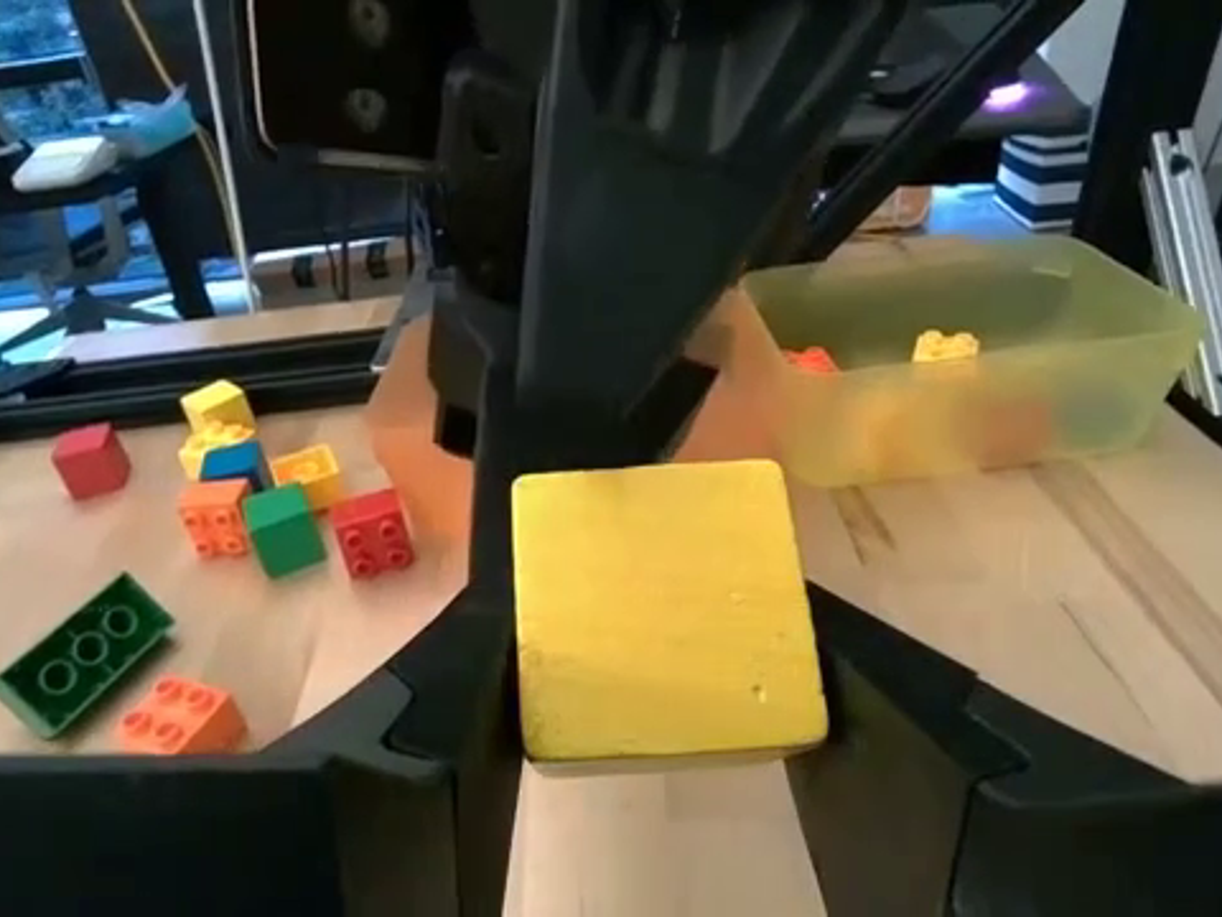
Does the yellow block have a width larger than 1.2 centimetres?
Answer:
yep
i need the depth for the yellow block
Answer:
about 8.2 centimetres
